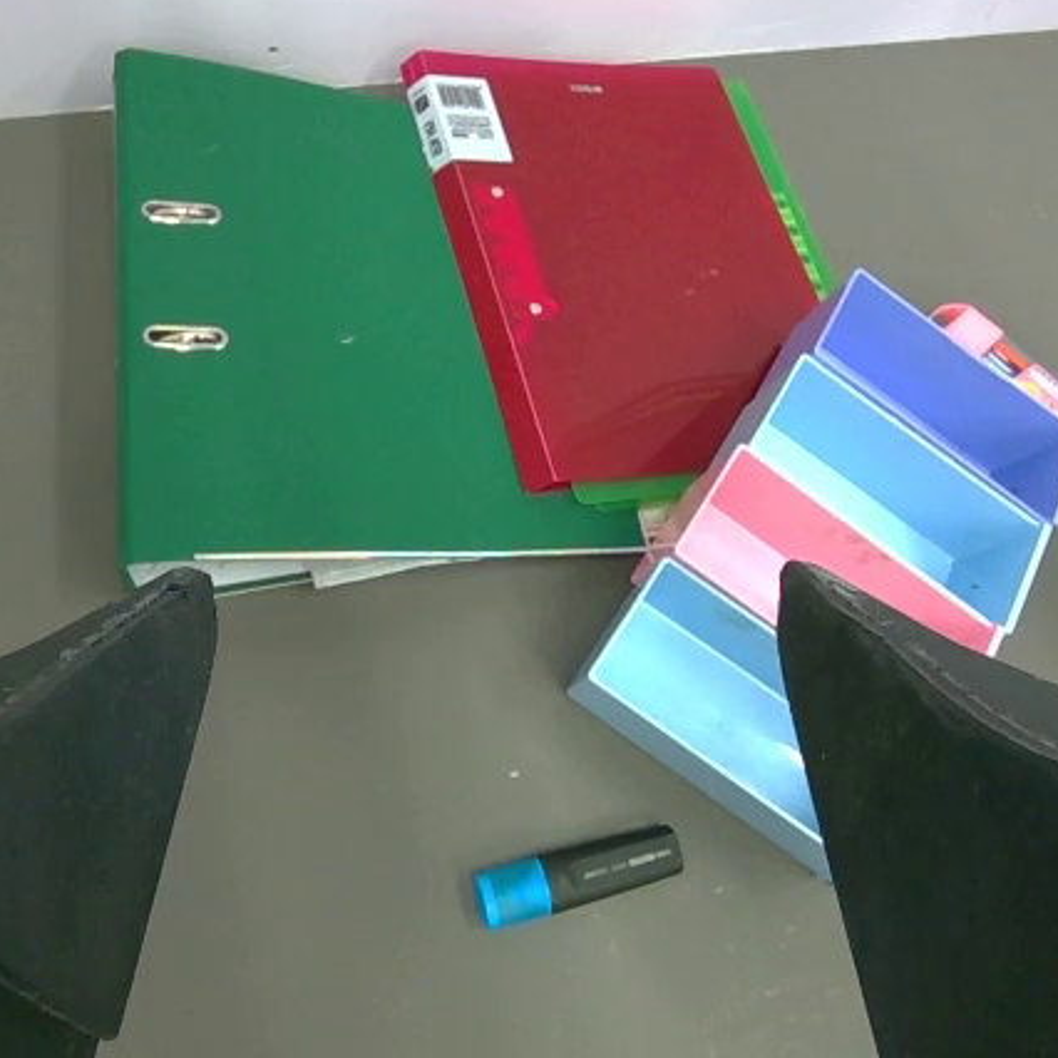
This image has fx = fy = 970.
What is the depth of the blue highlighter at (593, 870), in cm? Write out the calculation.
Actual size ~ 10.5 cm
Edge pixels: (481, 903), (679, 846)
Size in pixels = sqrt((679 - 481)**2 + (903 - 846)**2) = 206 px
Depth = focal length * actual size / size in pixels = 970 * 10.5 / 206 = 49.4 cm
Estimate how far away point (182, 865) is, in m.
0.455
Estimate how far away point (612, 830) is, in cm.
49.7
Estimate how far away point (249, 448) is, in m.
0.476
